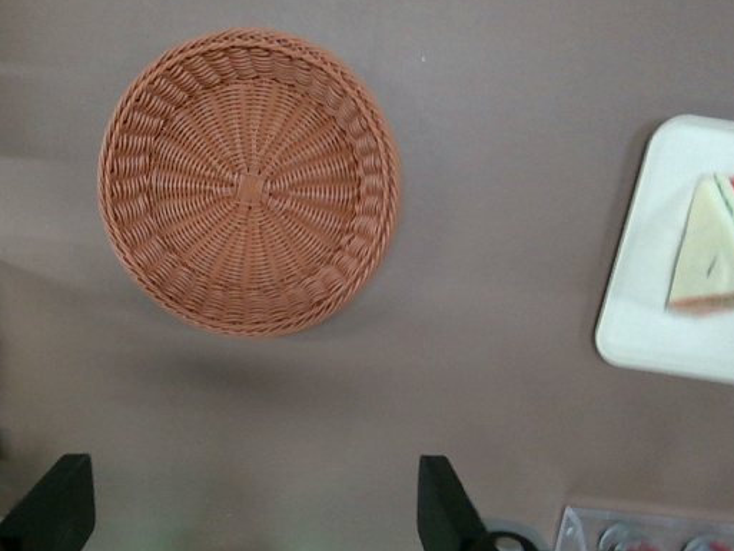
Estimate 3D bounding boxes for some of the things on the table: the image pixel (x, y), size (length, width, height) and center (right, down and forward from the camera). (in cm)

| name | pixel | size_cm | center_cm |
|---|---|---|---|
| round wicker basket | [249, 179] | [28.2, 28.2, 5.9] | [-11.7, -8.6, 55.1] |

